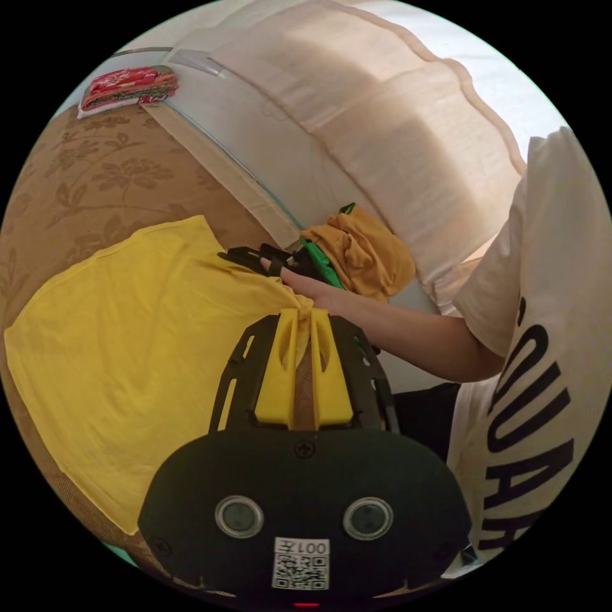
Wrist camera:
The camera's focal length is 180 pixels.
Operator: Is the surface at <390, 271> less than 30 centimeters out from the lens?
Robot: No.
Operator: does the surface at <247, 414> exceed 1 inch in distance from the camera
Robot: Yes.
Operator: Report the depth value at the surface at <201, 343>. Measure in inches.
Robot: 10.3 inches.
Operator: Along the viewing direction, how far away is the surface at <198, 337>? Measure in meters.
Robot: 0.262 meters.
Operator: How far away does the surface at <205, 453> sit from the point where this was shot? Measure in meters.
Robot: 0.042 meters.
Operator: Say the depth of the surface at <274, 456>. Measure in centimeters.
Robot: 4.4 centimeters.
